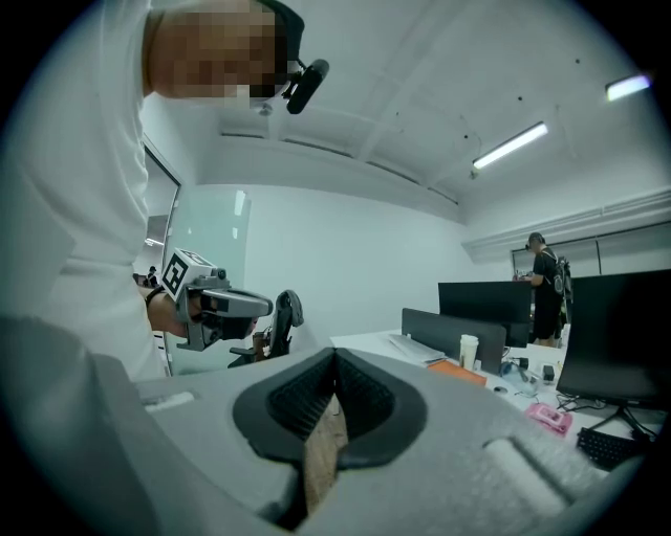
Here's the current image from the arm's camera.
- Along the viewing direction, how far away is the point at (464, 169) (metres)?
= 2.36
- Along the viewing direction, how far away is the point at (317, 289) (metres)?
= 2.01
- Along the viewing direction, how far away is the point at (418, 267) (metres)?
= 2.52
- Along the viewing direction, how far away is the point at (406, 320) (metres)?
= 1.24
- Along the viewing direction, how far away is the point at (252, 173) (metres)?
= 1.98
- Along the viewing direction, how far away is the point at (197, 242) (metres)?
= 1.57
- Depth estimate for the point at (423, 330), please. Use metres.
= 1.05
